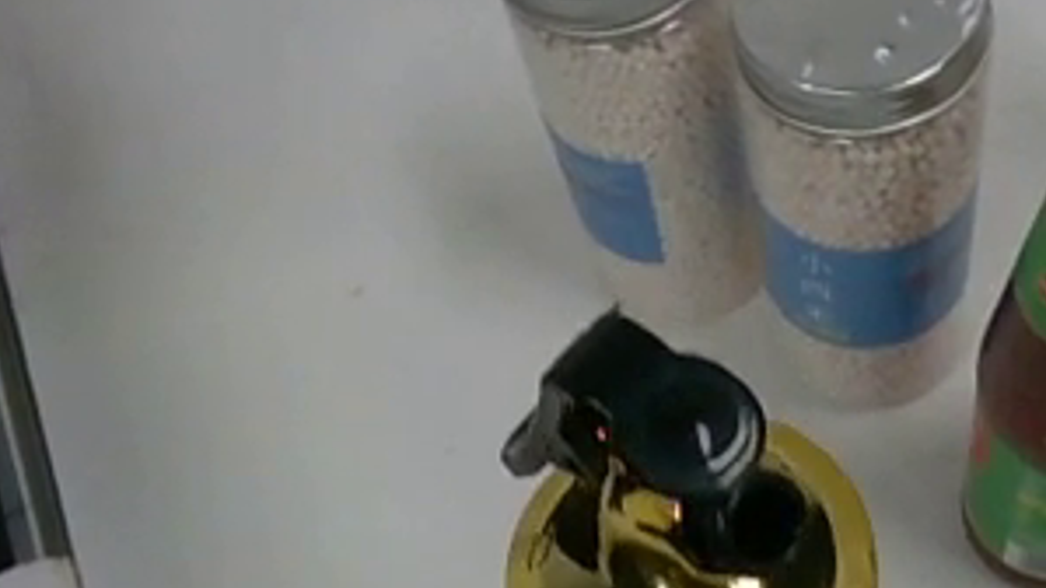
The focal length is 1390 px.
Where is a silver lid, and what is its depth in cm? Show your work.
Pixel: (858, 1)
Edges: (732, 15), (988, 15)
Apparent size = 988 - 732 = 256 px
Actual size ~ 5.5 cm
Depth = focal length * actual size / apparent size = 1390 * 5.5 / 256 = 29.9 cm
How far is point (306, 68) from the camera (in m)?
0.52
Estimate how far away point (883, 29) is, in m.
0.30
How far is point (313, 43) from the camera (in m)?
0.52
